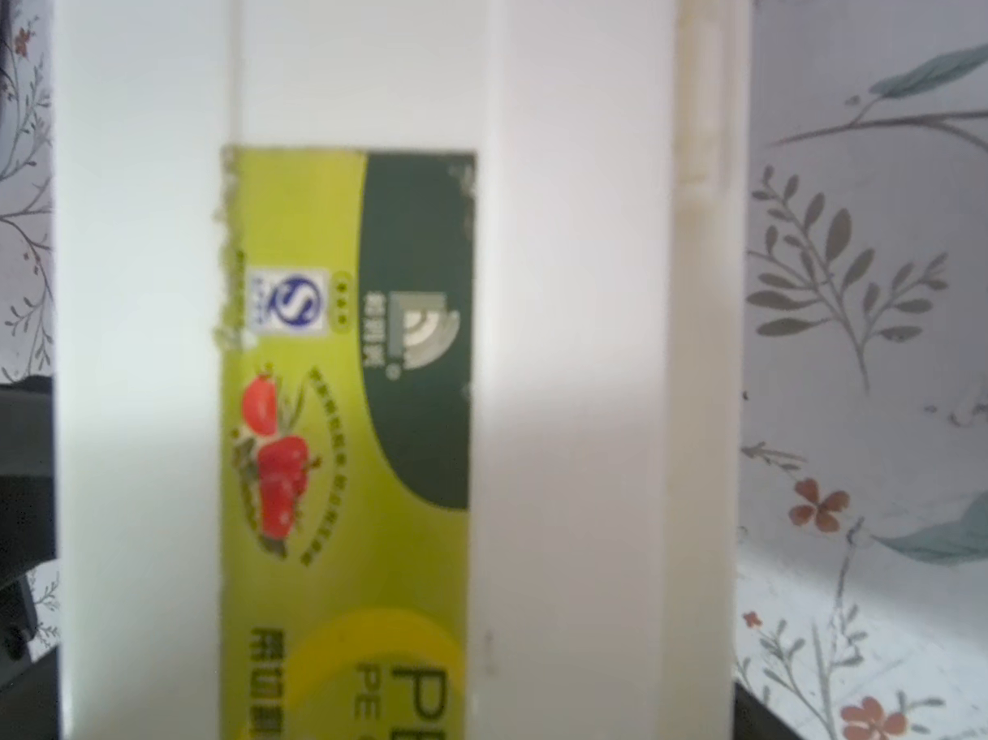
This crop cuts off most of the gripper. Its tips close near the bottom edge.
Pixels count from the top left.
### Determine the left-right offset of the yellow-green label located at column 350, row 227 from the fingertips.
0.009 metres to the left

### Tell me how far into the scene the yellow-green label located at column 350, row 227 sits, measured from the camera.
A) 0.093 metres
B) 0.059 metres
B)

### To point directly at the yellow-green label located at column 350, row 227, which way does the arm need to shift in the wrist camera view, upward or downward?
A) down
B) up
B)

